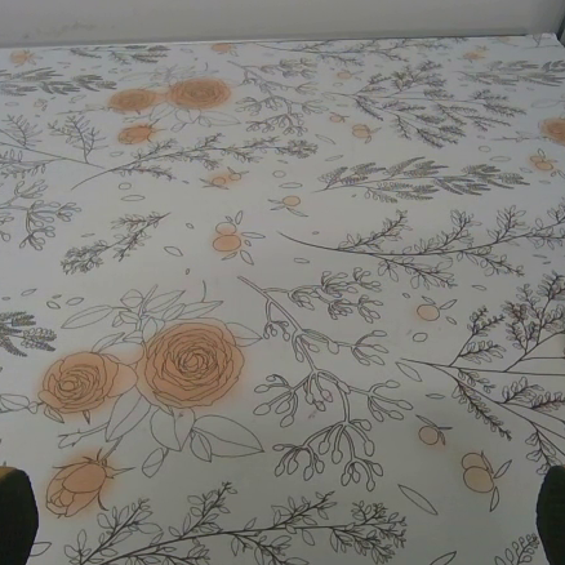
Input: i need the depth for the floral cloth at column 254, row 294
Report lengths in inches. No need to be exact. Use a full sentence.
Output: Measured from the camera, the floral cloth is 8 inches away.
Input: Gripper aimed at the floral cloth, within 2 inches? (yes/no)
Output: Yes
